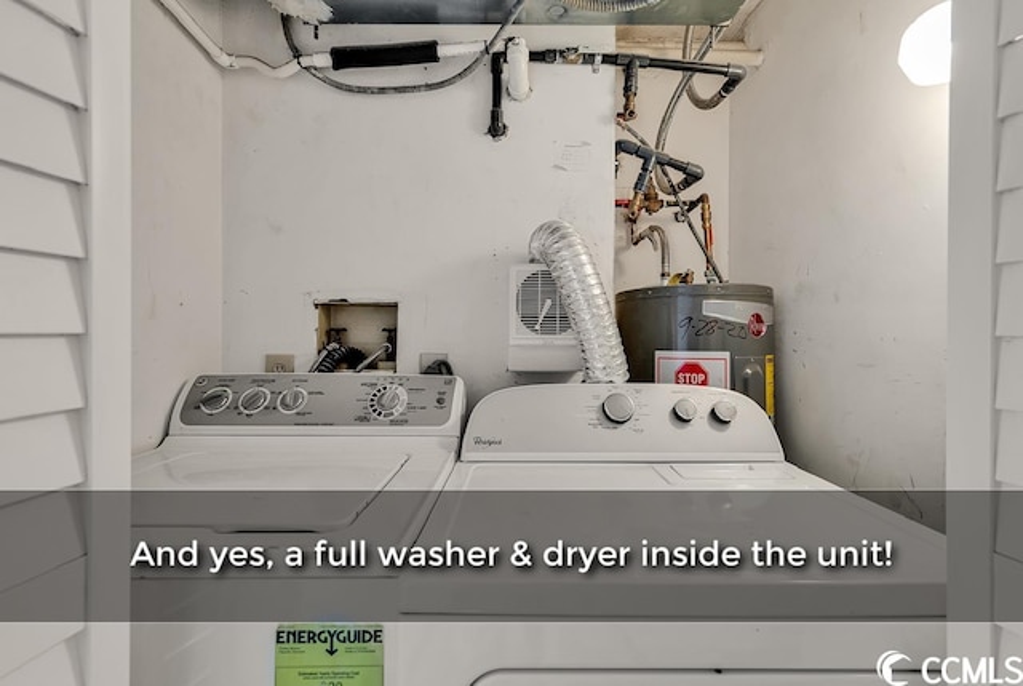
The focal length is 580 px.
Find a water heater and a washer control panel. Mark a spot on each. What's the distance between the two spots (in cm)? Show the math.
Water heater: at (702, 336), depth ≈ 150.2 cm
Washer control panel: at (320, 402), depth ≈ 143.9 cm
Difference in the image plane ≈ 97.7 cm
Depth difference = 150.2 − 143.9 = 6.3 cm
Total distance = √(difference in the image plane² + depth difference²) = √(97.7² + 6.3²) = 97.9 cm
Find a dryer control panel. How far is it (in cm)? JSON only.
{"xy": [619, 426], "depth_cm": 132.8}
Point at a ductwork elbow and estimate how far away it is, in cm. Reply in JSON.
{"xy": [582, 299], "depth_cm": 146.2}
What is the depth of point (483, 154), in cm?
170.0
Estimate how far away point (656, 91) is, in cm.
201.2
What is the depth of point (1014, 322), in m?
0.653
